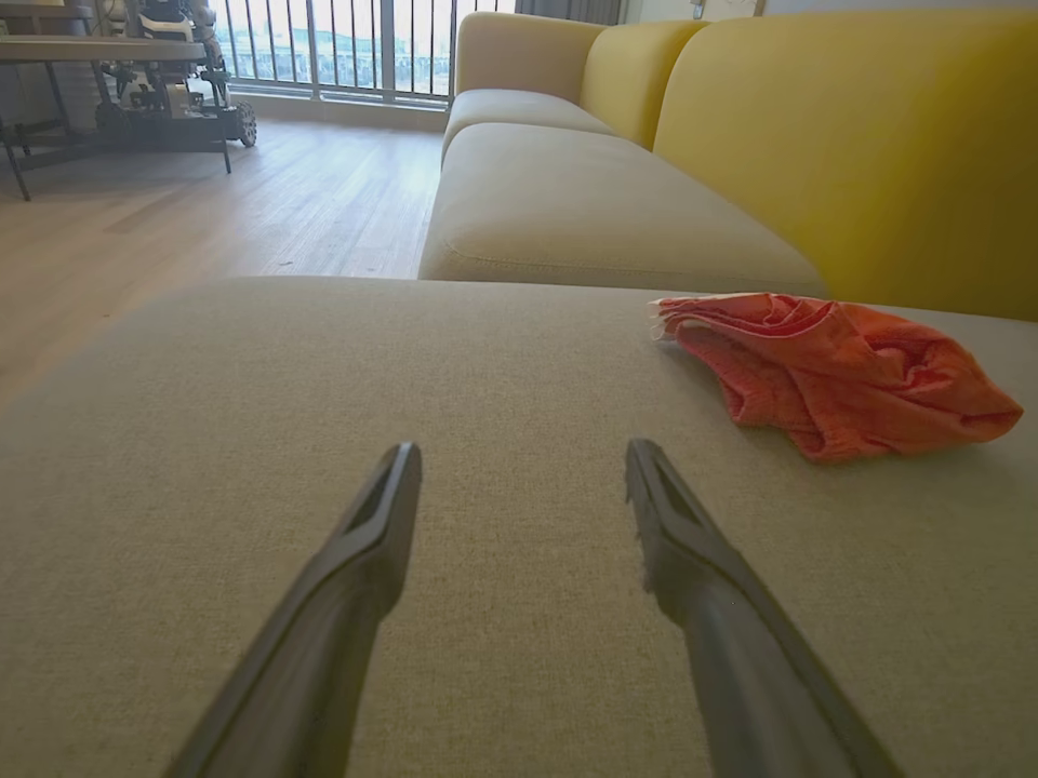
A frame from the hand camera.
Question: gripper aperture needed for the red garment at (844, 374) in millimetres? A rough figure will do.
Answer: 87

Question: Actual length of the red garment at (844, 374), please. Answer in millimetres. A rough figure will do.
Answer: 171

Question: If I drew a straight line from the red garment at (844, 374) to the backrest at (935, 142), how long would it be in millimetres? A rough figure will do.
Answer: 544

